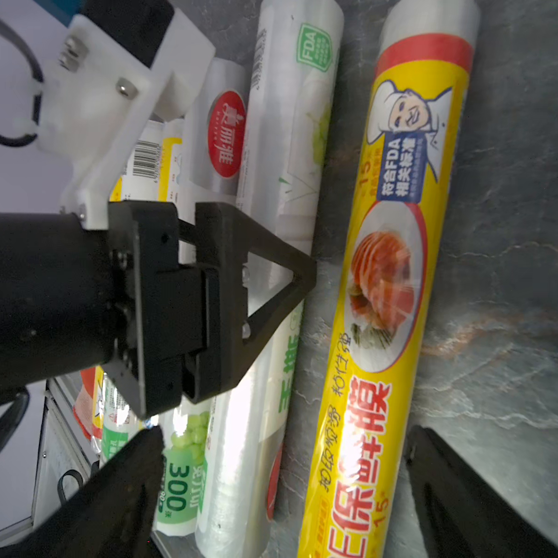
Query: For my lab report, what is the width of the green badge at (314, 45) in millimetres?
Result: Around 19 mm
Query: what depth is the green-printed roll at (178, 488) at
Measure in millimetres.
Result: Around 213 mm
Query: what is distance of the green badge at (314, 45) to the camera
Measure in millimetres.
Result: Around 162 mm
